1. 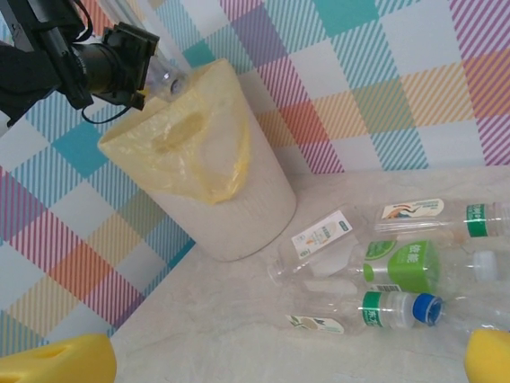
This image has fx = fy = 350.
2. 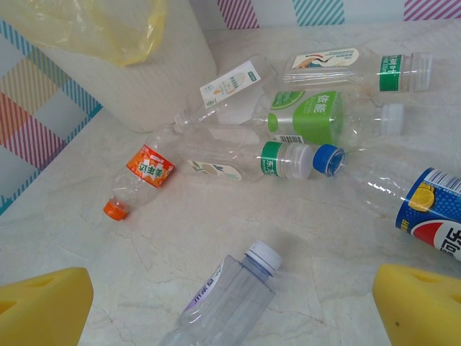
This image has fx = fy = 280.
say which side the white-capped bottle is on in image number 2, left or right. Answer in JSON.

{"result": "right"}

